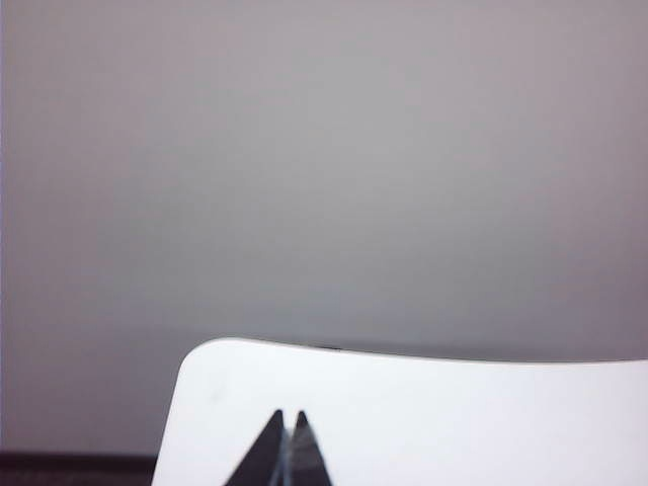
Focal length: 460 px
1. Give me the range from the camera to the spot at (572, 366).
55.6cm
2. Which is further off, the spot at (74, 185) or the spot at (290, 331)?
the spot at (290, 331)
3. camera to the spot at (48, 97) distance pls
65.3cm
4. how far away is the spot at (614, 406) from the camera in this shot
50.1cm
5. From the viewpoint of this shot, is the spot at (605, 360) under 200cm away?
yes
